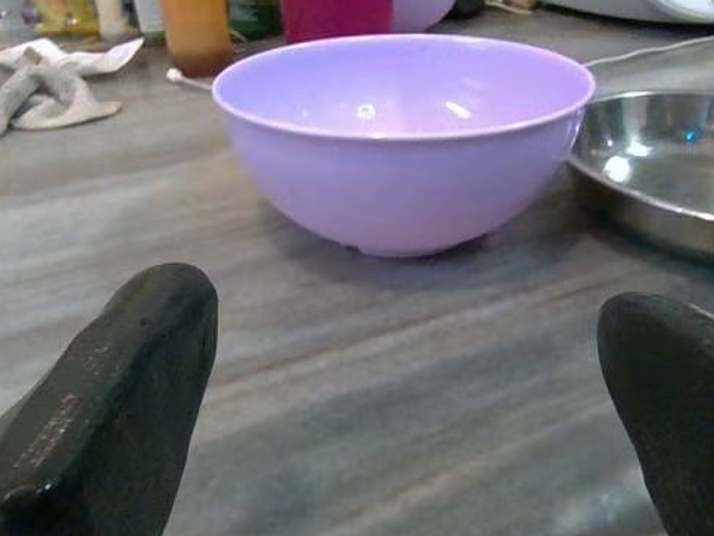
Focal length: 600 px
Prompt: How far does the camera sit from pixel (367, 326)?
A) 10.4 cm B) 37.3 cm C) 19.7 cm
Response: C

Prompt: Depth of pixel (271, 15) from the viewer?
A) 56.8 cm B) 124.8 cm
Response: A

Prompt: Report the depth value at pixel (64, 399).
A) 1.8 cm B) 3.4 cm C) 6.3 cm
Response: C

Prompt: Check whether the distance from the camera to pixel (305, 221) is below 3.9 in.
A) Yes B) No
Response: B

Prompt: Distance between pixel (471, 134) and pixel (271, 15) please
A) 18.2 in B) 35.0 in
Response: A

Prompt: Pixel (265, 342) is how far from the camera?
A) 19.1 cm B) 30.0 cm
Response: A

